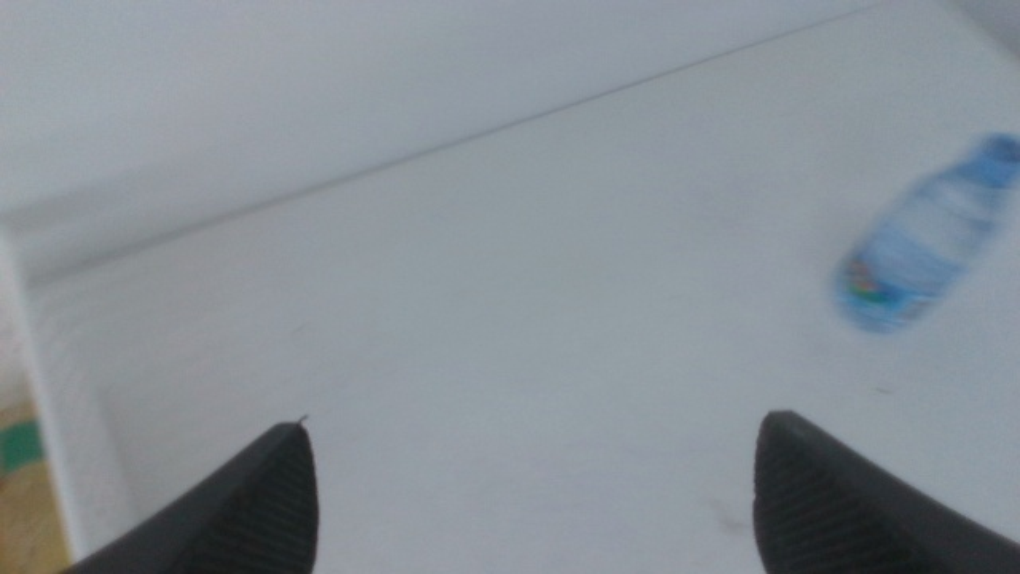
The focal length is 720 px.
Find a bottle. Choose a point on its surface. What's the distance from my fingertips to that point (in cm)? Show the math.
Where the fingertips would meet: pixel (534, 474), depth ≈ 11.9 cm
Bottle: pixel (923, 231), depth ≈ 43.5 cm
Ahead = object depth − fingertip depth = 43.5 − 11.9 = 31.6 cm
Right of the fingertips ≈ 24.4 cm
Down from the fingertips ≈ -6.4 cm
Total distance = √(ahead² + right² + down²) = √(31.6² + 24.4² + (-6.4)²) = 40.4 cm
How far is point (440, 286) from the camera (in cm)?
54.7
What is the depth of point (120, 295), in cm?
53.7
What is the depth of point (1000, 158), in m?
0.392
